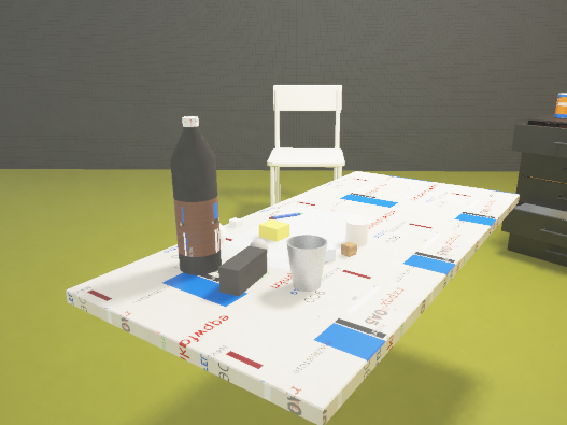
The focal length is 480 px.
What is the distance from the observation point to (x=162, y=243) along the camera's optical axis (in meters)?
2.795

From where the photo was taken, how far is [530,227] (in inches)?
94.34

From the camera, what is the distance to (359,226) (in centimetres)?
110.4

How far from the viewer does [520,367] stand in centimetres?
165.9

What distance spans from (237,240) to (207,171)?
0.280 m

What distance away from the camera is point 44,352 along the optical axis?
1.774 metres

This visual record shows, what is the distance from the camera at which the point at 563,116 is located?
7.911 ft

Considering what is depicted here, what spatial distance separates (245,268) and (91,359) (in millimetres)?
1114

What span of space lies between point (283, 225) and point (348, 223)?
0.518ft

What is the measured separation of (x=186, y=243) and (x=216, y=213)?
0.278 feet

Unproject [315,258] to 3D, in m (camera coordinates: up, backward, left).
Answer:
(-0.085, -0.881, -0.059)

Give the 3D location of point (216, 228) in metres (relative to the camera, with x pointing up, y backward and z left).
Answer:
(-0.033, -0.980, 0.135)

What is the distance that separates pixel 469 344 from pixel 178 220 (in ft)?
4.324

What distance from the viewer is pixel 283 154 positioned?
2917mm

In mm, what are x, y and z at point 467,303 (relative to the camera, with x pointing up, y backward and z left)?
(-397, -2087, -798)

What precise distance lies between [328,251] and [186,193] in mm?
323

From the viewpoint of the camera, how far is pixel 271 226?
3.811 feet

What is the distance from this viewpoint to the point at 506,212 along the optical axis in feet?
4.557
